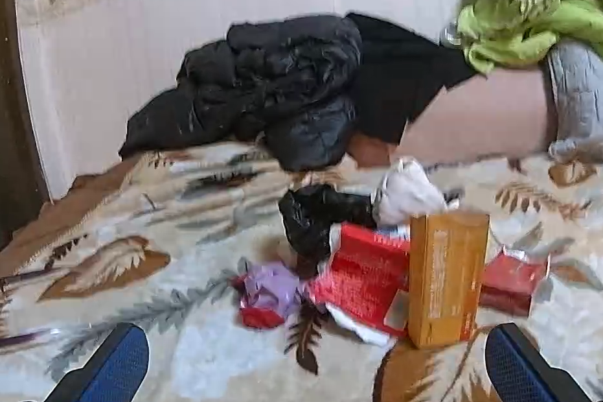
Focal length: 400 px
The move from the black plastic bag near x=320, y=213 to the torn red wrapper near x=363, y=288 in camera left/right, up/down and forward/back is 3.4 centimetres to the right, 6.1 centimetres down and 3.9 centimetres back.
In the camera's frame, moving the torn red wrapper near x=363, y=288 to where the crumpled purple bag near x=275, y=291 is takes 7.1 centimetres to the left, 0.1 centimetres down and 0.7 centimetres back.
